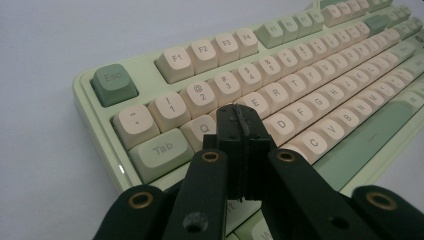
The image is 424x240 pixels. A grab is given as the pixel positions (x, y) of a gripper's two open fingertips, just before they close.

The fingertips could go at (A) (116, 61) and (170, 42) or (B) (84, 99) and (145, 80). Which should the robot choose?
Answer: B

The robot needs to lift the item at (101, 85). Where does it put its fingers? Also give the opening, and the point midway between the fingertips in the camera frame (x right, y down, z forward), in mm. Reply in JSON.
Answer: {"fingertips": [[74, 100], [150, 75]], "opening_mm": 41, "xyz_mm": [-52, -18, 116]}

